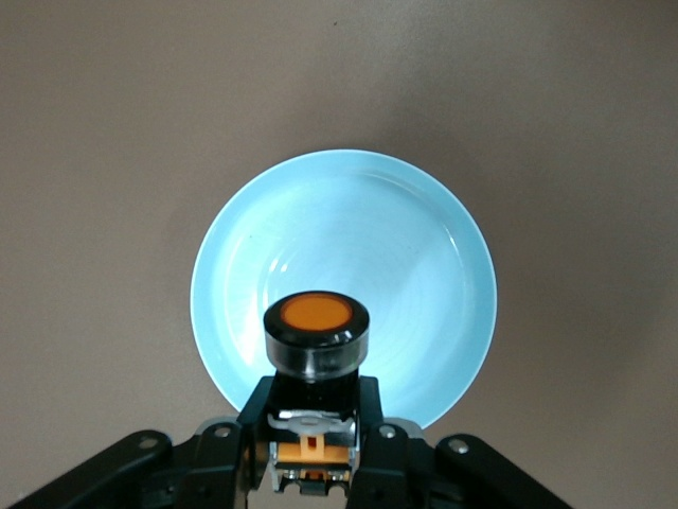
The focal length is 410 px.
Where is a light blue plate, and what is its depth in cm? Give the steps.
Position in the image: (354, 223)
Endpoints: (194, 271), (496, 297)
Span in pixels = √((496 − 194)² + (297 − 271)²) = 303 px
Real span ≈ 18.2 cm
Distance from the camera = focal length × real span ÷ span in pixels = 410 × 18.2 ÷ 303 = 24.6 cm
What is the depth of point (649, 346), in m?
0.275
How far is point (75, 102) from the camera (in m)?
0.248
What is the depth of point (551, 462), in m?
0.281
